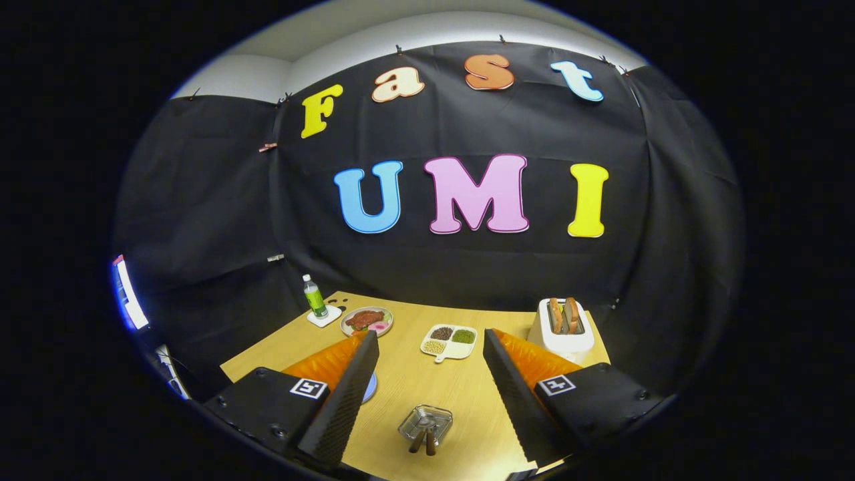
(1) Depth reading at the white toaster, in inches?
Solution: 12.2 in
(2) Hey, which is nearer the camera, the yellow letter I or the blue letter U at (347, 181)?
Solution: The yellow letter I
